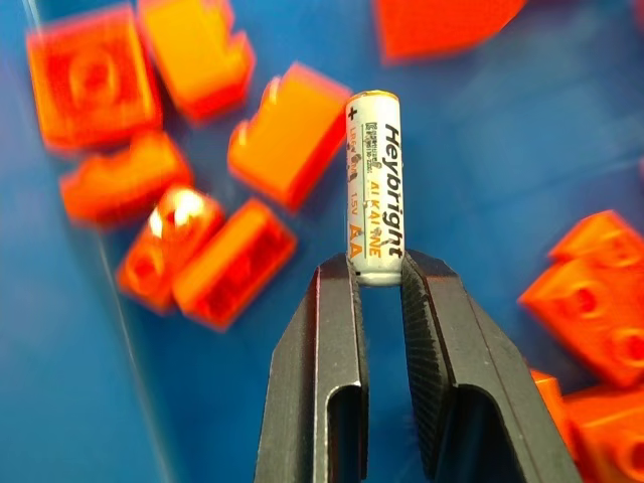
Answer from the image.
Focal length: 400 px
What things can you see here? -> A battery, toy bricks, gripper jaws, a blue surface
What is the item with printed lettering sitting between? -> The tips of the gripper's jaws
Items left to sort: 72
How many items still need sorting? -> 72 items
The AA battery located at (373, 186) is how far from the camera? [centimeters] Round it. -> 10 cm
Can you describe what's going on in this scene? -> Two dark gripper jaws reach in from the bottom of the view, with a white AA battery at their tips. Around it, orange and red toy bricks are scattered on a blue surface, many of them blurry.
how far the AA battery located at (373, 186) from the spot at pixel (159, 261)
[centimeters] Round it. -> 6 cm
